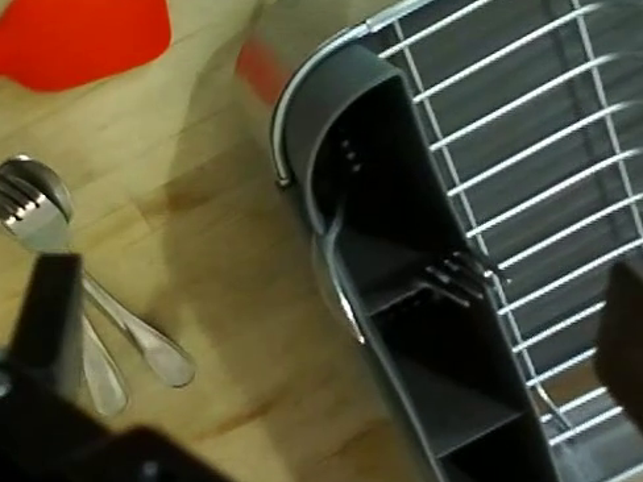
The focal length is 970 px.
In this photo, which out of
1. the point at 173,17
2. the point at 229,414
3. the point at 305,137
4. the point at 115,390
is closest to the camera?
the point at 305,137

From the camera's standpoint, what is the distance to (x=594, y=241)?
58.3 cm

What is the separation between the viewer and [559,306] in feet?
1.963

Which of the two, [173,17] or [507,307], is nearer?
[173,17]

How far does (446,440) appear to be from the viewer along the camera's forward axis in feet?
1.580

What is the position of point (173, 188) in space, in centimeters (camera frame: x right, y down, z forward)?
(-8.2, -2.9, 53.0)

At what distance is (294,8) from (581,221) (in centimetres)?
23.2

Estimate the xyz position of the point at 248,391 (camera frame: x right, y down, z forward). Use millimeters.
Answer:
(-47, 95, 618)

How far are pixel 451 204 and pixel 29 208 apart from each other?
0.227 meters

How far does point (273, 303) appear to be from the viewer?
1.933ft

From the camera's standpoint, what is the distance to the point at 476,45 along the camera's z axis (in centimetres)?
49.5

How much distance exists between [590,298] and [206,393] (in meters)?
0.235

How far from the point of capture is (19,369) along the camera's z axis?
11.5cm

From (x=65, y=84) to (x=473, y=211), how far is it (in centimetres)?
22.9

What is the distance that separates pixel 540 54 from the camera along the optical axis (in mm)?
512

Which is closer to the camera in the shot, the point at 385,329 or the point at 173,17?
the point at 173,17

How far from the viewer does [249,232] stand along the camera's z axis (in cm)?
55.9
